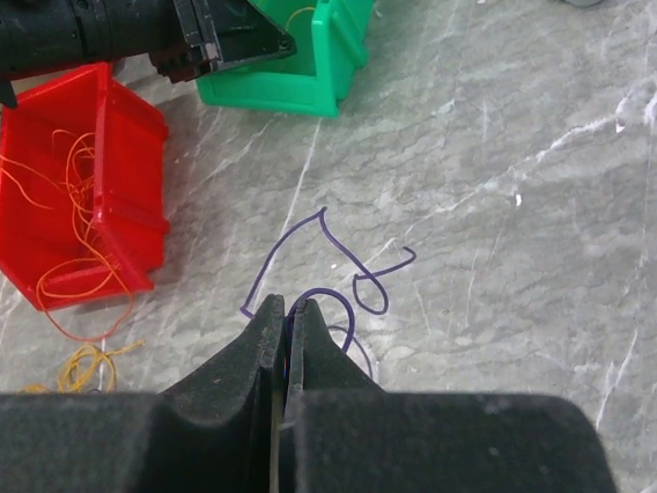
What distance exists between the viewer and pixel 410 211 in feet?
1.14

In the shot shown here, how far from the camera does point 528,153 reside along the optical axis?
1.071 ft

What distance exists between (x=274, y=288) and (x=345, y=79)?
16.3 cm

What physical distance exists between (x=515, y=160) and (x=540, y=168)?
17mm

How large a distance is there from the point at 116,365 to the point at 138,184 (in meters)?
0.15

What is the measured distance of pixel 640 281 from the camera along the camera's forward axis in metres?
0.29

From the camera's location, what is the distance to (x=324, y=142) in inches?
15.14

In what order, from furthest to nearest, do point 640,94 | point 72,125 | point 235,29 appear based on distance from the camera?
point 72,125
point 235,29
point 640,94

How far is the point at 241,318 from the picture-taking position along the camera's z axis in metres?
0.38

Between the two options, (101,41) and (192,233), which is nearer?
(101,41)

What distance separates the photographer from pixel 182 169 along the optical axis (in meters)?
0.43

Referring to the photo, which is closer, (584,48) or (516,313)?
(516,313)

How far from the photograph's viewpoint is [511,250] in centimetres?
31.7

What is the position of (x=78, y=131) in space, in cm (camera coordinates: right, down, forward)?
(-22.7, -10.4, 44.3)

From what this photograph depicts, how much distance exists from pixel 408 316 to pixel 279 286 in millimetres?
99

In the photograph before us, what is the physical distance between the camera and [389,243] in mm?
347

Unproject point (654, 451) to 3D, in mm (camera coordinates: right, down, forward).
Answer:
(171, 108, 268)
